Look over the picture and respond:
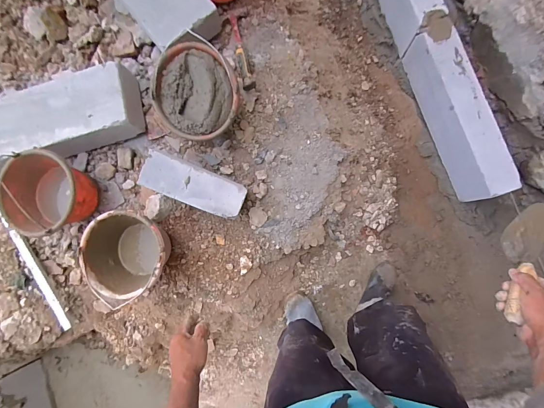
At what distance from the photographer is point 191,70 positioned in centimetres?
76.8

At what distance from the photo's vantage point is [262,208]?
38.42 inches

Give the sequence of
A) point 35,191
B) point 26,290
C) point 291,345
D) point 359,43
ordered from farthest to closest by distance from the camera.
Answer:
point 359,43
point 26,290
point 35,191
point 291,345

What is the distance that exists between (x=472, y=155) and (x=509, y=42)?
0.377 metres

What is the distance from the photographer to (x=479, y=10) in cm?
96.6

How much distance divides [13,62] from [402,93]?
1.338m

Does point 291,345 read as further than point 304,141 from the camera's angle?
No

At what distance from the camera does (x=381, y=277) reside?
3.449 ft

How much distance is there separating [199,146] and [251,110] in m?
0.203

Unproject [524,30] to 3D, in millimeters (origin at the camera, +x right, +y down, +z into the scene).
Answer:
(736, -503, 850)

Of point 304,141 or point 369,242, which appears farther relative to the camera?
point 369,242

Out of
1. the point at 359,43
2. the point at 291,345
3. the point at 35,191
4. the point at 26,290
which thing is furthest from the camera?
the point at 359,43

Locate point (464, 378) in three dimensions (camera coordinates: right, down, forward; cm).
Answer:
(69.8, 63.3, 101.1)

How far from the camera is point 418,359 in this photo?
1.672 feet

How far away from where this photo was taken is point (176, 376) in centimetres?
44.3

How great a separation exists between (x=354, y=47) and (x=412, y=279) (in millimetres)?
903

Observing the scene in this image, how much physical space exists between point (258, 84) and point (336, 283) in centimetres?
78.1

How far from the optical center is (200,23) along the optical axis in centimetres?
82.6

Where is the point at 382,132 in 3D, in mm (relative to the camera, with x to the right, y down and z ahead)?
(421, -271, 1102)

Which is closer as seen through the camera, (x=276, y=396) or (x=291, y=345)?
(x=276, y=396)

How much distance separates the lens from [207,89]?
76.3cm

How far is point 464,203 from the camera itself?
3.396 ft

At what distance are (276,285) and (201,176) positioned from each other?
0.517m
